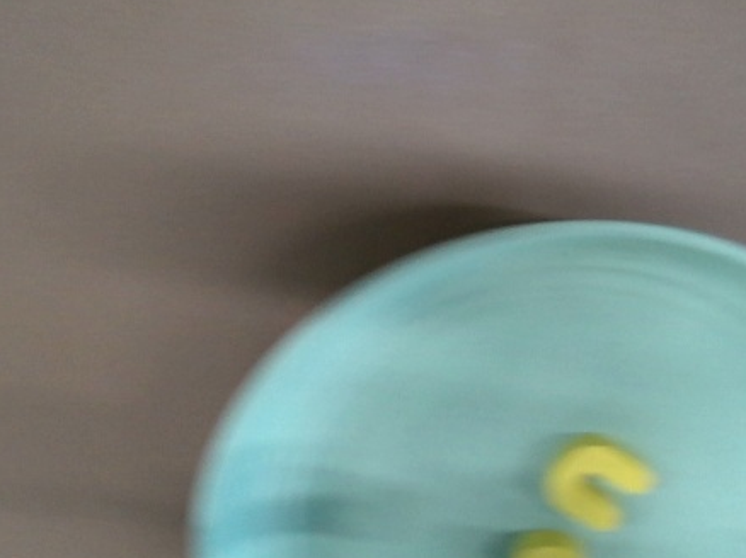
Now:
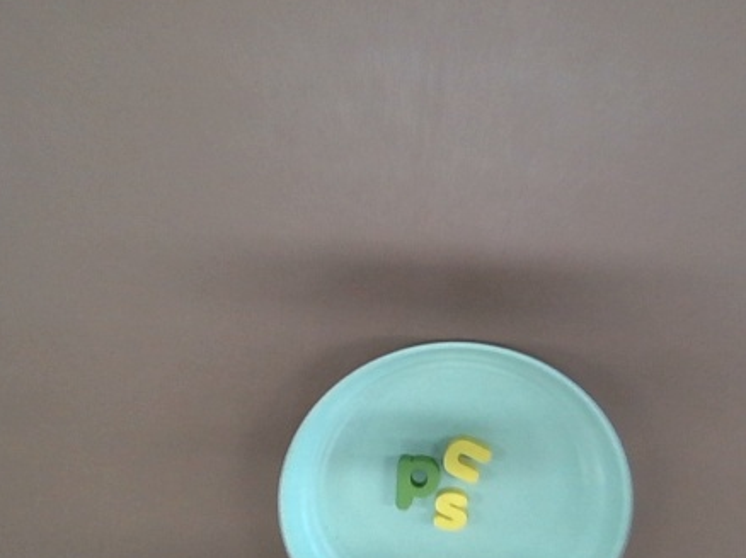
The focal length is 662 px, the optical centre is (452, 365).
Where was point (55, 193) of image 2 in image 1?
out of view
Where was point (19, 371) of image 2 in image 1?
out of view
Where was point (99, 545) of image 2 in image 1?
out of view
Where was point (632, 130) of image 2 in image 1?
out of view
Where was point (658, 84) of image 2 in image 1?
out of view
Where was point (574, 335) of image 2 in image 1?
out of view
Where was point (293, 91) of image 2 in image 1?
out of view
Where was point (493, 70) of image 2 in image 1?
out of view
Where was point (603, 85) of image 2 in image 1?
out of view
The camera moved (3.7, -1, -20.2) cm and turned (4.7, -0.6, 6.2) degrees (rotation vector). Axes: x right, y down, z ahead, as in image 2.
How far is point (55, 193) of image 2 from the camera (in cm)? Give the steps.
Match in image 1: out of view, so can't triangulate
Estimated depth: about 35.4 cm
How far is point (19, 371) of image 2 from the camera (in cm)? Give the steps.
Match in image 1: out of view, so can't triangulate
Estimated depth: about 38.1 cm
